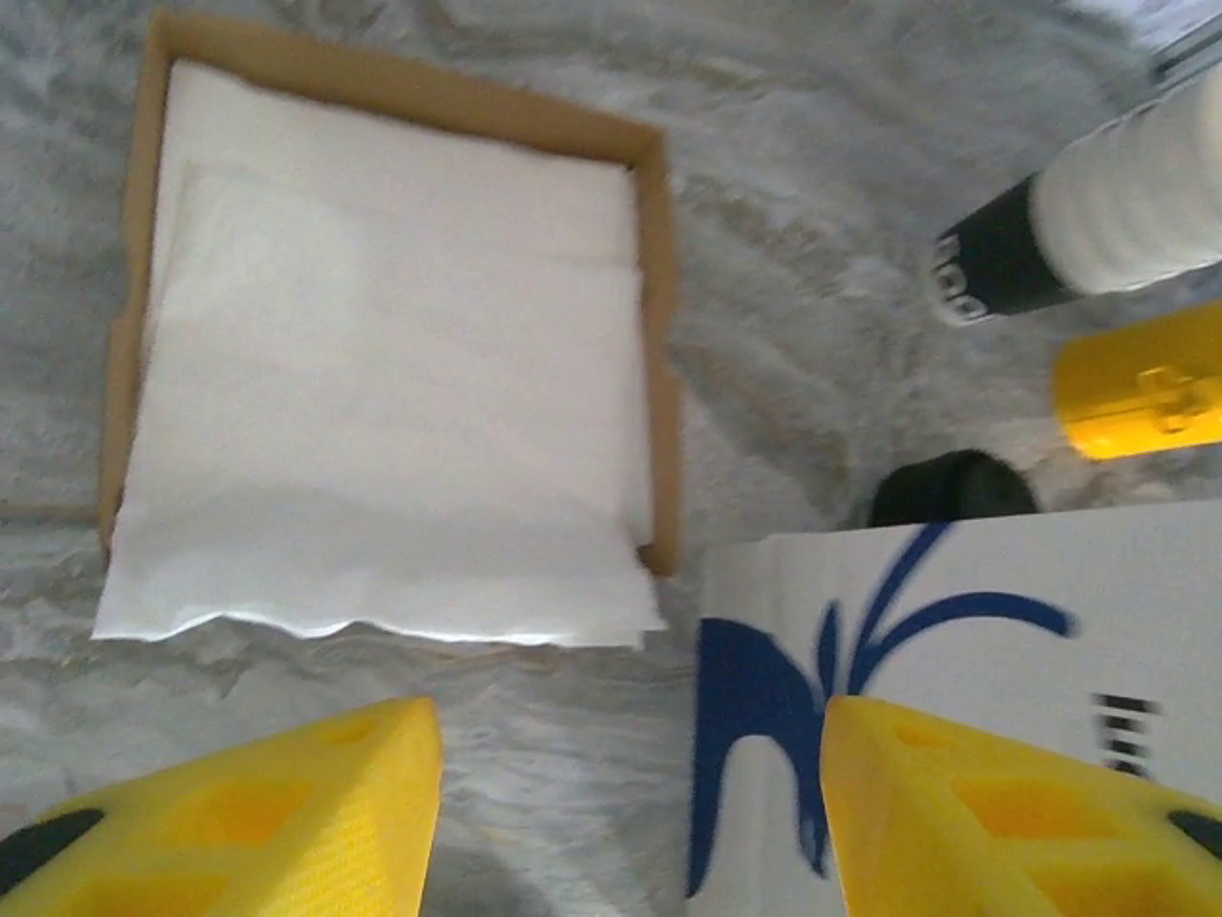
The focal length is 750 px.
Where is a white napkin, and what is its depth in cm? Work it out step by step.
Location: (384, 402)
Edges: (141, 403), (624, 410)
Size in the image = sqrt((624 - 141)^2 + (410 - 403)^2) = 483 px
Actual size: about 19.7 cm
Depth = focal length * actual size / size in the image = 750 * 19.7 / 483 = 30.6 cm
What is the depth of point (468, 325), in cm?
33.7
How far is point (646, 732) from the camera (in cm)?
36.9
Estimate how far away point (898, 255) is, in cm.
48.8
